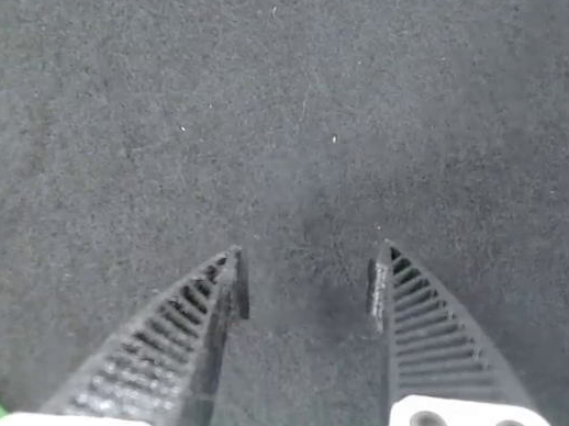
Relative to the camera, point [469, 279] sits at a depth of 155 millimetres.
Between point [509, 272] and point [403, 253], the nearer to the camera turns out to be point [403, 253].
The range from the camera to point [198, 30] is 166 millimetres.
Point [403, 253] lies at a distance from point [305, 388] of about 56 millimetres.
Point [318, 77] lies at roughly 163 millimetres from the camera.
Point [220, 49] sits 165 millimetres from the camera.
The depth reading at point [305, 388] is 153 millimetres.
